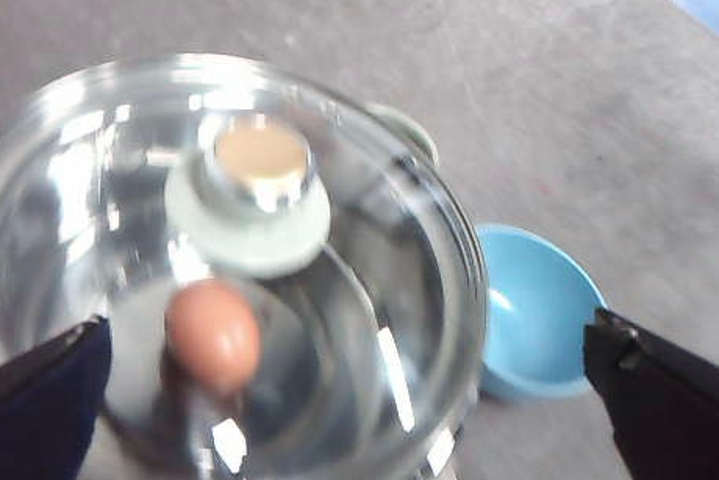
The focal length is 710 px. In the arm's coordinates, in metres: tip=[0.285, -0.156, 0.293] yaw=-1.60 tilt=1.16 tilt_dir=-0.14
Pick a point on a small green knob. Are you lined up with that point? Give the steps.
Small green knob: at (249, 185)
Going straight down, the gripper lands: below the picture
Offset right in the picture ~ -0.019 m
Offset up in the picture ~ 0.119 m
Picture right, in the arm's axes = (cos(yaw), sin(yaw)) = (cos(-1.60), sin(-1.60)) = (-0.029, -1.000)
Picture up, in the arm's axes = (-sin(yaw), cos(yaw)) = (1.000, -0.029)
Move = offset right * picture right + offset up * picture up = -0.019 * (-0.029, -1.000) + 0.119 * (1.000, -0.029) = (0.120, 0.016) m
New position = tip + move = (0.285, -0.156) + (0.120, 0.016) = (0.405, -0.140) m
Distance to move = sqrt(0.120**2 + 0.016**2) = 0.121 m
Lined up (within 0.02 m)? 0.121 >= 0.02, so no
